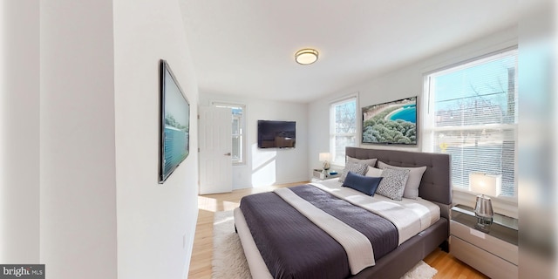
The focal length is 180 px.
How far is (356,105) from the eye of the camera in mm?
3730

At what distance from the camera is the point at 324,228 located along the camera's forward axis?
1559mm

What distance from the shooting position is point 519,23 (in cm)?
30

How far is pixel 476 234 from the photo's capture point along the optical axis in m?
1.74

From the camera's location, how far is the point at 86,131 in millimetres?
508

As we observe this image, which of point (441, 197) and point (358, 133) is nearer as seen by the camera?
point (441, 197)

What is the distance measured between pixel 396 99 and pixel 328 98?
5.89 feet

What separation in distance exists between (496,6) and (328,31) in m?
1.39

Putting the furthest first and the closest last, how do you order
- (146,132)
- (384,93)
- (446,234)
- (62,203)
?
(384,93), (446,234), (146,132), (62,203)

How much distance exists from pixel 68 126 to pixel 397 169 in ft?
9.94

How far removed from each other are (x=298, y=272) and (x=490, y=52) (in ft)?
9.61

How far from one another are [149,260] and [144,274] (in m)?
0.06

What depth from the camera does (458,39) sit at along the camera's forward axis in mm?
2064

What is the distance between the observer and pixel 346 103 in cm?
411

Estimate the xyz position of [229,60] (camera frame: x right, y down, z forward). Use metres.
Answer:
(-0.69, -1.10, 2.54)

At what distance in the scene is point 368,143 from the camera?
3408 millimetres

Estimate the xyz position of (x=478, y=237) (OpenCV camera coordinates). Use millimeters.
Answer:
(1887, 929, 1729)

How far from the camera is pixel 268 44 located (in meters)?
2.12

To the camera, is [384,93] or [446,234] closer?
[446,234]

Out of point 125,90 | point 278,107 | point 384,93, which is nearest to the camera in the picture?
point 125,90

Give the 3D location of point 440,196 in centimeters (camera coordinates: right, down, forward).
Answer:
(199, 70, 225)

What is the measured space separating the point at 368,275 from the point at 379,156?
2060mm

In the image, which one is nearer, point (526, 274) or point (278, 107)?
point (526, 274)
